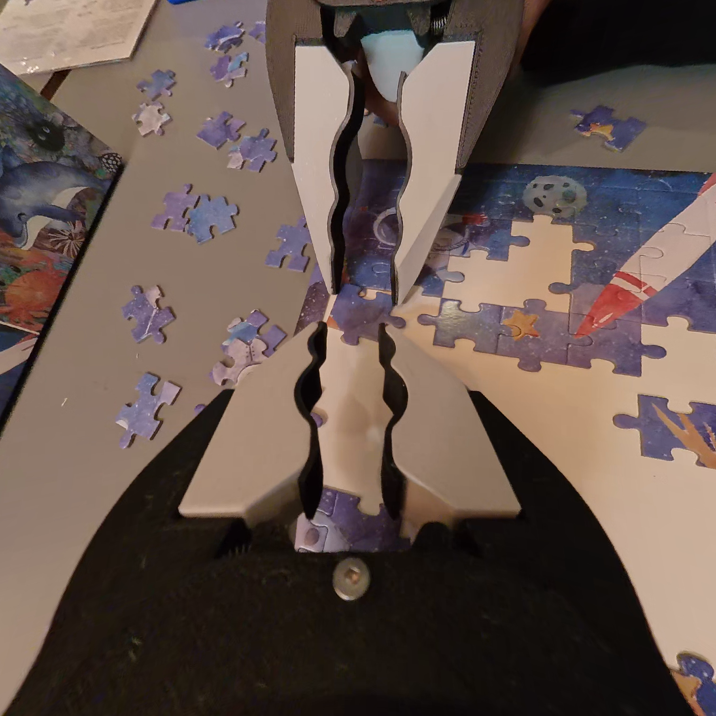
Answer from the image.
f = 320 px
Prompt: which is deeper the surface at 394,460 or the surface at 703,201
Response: The surface at 703,201

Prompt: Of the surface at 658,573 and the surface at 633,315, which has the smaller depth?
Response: The surface at 658,573

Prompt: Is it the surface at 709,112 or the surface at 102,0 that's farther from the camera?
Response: The surface at 102,0

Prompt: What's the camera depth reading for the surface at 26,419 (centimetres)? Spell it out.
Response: Nineteen centimetres

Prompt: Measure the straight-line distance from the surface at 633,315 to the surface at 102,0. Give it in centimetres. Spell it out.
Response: Fifty-eight centimetres

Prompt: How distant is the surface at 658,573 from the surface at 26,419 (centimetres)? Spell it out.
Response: Thirty-two centimetres

